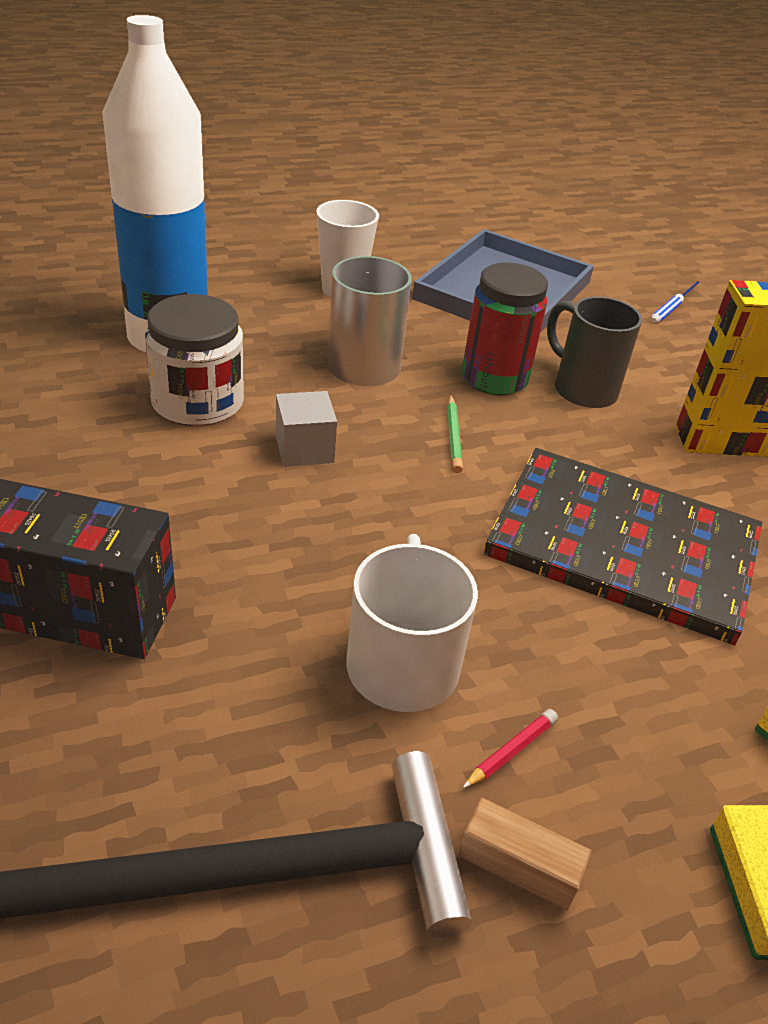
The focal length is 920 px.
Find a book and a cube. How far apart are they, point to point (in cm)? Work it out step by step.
Book: pixel (630, 544), depth: about 78.9 cm
Cube: pixel (305, 428), depth: about 82.7 cm
Gap in the image plane: about 30.0 cm
Depth gap = 82.7 - 78.9 = 3.8 cm
Straight-line distance = sqrt(gap in the image plane^2 + depth gap^2) = sqrt(30.0^2 + 3.8^2) = 30.2 cm
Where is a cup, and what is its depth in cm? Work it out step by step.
Position in the image: (344, 236)
Opposite edges: (319, 248), (371, 248)
Size in the image = 371 - 319 = 52 px
Actual size: about 5.9 cm
Depth = focal length * actual size / size in the image = 920 * 5.9 / 52 = 104.4 cm
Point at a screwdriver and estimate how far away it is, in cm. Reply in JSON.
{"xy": [669, 306], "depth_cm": 112.6}
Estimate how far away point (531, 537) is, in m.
0.784
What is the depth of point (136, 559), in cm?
62.1
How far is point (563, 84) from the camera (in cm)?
179.6
